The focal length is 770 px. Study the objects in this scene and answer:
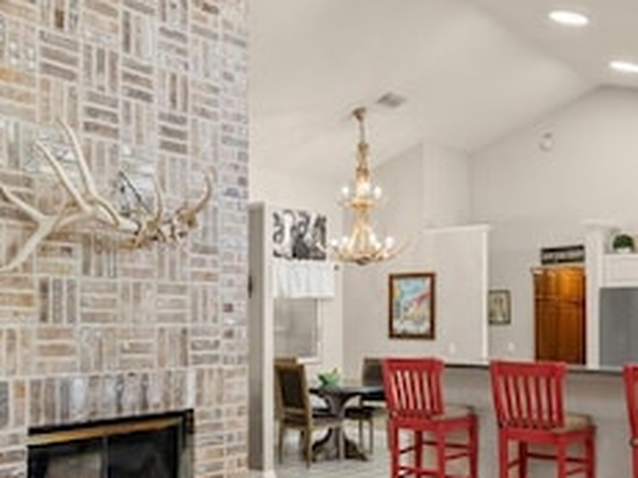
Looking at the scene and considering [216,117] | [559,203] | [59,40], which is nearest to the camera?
[59,40]

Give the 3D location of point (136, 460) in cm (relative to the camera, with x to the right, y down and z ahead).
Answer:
(-79, 97, 322)

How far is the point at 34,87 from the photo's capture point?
114 inches

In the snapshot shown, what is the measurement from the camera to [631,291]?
7.58m

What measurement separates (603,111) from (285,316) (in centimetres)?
424

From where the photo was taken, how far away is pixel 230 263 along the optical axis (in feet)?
11.8

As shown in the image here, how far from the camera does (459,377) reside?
5.04 metres

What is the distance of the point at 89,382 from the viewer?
2.96 metres

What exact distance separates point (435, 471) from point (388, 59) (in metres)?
3.68

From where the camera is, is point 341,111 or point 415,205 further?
point 415,205

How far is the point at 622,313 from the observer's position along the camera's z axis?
7.61m

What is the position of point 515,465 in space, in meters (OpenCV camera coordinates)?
(1.20, 1.42, 4.66)

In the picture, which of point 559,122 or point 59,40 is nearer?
point 59,40

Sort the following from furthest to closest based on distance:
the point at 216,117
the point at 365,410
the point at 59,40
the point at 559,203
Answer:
the point at 559,203 > the point at 365,410 > the point at 216,117 > the point at 59,40

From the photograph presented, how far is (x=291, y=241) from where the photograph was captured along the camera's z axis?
8.87m

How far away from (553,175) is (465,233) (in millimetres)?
1201

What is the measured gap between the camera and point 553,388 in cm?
416

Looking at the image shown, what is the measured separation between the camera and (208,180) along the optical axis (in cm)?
351

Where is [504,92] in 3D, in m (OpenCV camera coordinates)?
(1.94, -1.50, 8.41)

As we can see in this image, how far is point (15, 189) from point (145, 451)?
4.11 ft

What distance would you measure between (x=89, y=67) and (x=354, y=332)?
6919 millimetres

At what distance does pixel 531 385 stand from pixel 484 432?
32.9 inches
